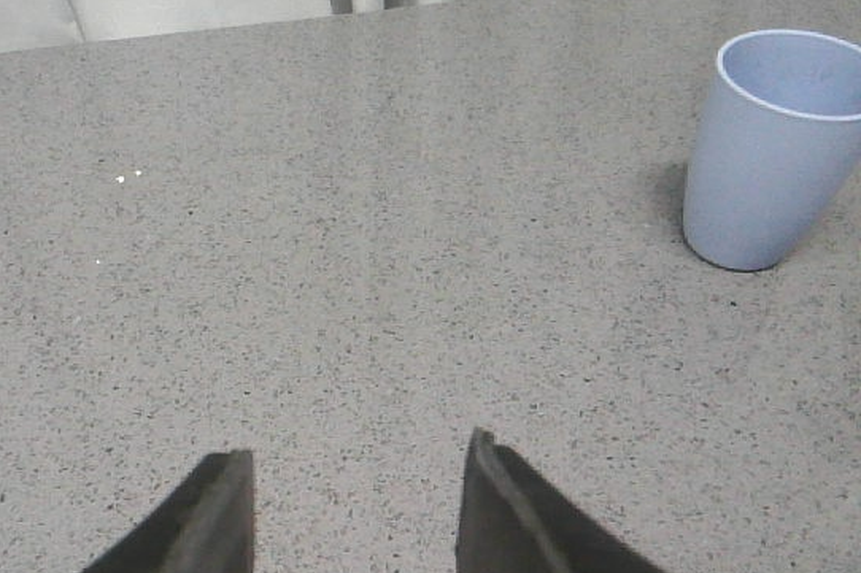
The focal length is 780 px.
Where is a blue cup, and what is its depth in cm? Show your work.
Position in the image: (766, 149)
Endpoints: (746, 270), (808, 31)
Size in pixels = √((808 - 746)² + (270 - 31)²) = 247 px
Physical size ≈ 12.1 cm
Distance = focal length × physical size / size in pixels = 780 × 12.1 / 247 = 38.2 cm
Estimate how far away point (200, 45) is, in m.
0.61
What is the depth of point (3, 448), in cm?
36.2
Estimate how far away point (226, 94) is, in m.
0.56
